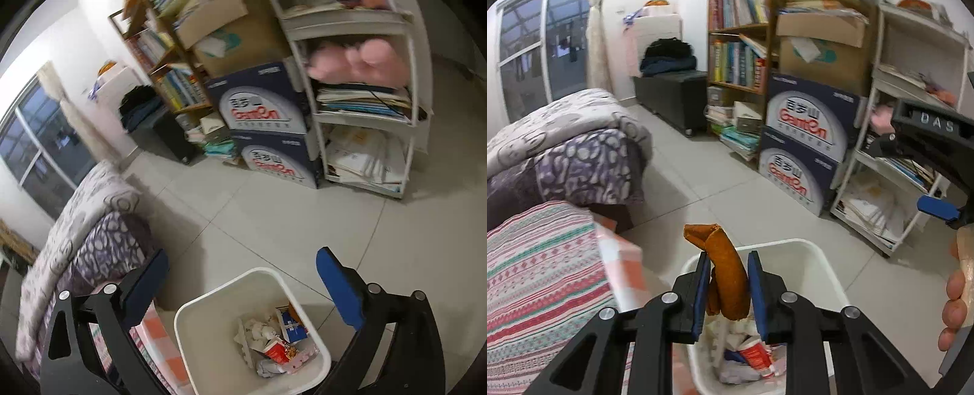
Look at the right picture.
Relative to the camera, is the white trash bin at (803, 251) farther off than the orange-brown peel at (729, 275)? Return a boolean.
true
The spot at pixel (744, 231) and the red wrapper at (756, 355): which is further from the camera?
the spot at pixel (744, 231)
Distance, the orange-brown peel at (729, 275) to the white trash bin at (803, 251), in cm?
26.4 centimetres
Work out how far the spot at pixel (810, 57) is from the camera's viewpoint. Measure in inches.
21.2 inches
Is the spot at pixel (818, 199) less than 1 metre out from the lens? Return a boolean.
true
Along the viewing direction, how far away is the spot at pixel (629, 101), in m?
2.062 metres
